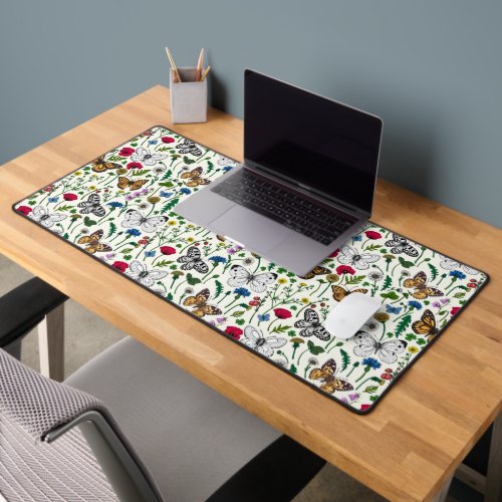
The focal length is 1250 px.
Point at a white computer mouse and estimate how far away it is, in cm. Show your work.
Pixel: (350, 314)
Endpoints: (328, 330), (377, 298)
Apparent size = sqrt((377 - 328)^2 + (330 - 298)^2) = 59 px
True size ≈ 9.4 cm
Distance = focal length * true size / apparent size = 1250 * 9.4 / 59 = 199.2 cm
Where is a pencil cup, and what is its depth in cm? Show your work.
Pixel: (188, 97)
Endpoints: (184, 68), (191, 121)
Apparent size = sqrt((191 - 184)^2 + (121 - 68)^2) = 53 px
True size ≈ 10.5 cm
Distance = focal length * true size / apparent size = 1250 * 10.5 / 53 = 247.6 cm
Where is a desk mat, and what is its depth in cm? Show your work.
Pixel: (250, 282)
Endpoints: (49, 186), (431, 342)
Apparent size = sqrt((431 - 49)^2 + (342 - 186)^2) = 413 px
True size ≈ 70.2 cm
Distance = focal length * true size / apparent size = 1250 * 70.2 / 413 = 212.5 cm
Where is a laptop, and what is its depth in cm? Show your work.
Pixel: (293, 176)
Endpoints: (247, 248), (341, 103)
Apparent size = sqrt((341 - 247)^2 + (248 - 103)^2) = 173 px
True size ≈ 30.8 cm
Distance = focal length * true size / apparent size = 1250 * 30.8 / 173 = 222.5 cm
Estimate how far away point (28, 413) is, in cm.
158.0
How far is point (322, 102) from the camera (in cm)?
216.3
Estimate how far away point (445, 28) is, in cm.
211.7
